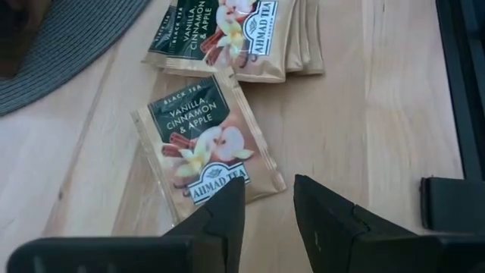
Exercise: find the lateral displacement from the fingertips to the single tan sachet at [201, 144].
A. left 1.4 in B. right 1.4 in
A
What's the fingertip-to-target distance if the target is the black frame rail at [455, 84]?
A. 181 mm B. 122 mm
B
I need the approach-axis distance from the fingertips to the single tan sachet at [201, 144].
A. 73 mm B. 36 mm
B
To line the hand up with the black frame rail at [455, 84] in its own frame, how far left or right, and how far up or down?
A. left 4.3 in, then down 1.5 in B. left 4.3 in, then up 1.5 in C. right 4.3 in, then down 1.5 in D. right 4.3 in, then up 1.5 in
D
